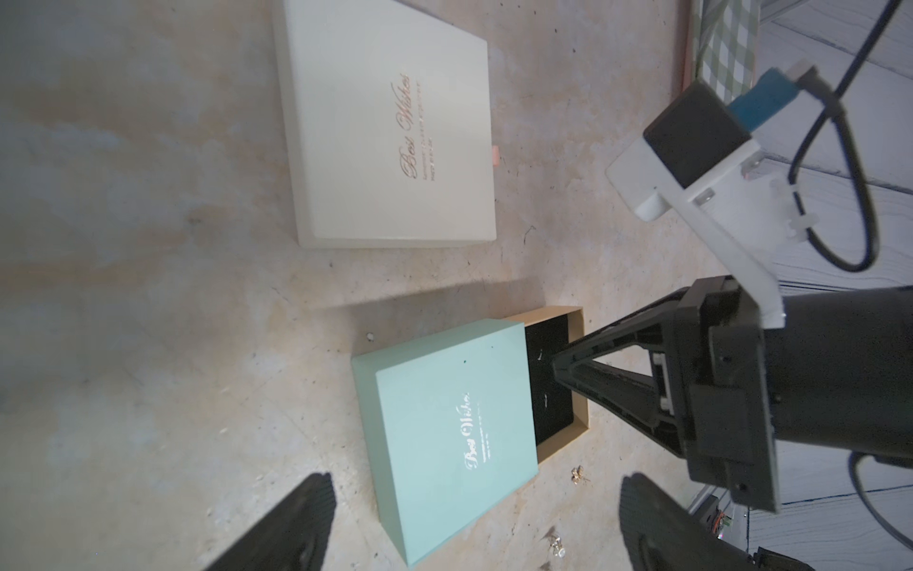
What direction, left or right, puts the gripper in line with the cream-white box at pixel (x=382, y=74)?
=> left
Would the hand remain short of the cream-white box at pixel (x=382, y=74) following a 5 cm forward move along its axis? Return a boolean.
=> true
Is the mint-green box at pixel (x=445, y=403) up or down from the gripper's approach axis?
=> down
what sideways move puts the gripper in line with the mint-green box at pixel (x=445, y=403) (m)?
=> left by 0.01 m
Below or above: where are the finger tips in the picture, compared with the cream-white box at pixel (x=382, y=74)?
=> below
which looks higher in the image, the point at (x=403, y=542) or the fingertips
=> the fingertips
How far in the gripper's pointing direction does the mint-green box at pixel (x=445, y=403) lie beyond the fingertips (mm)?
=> approx. 55 mm
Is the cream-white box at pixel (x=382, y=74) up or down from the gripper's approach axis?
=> up
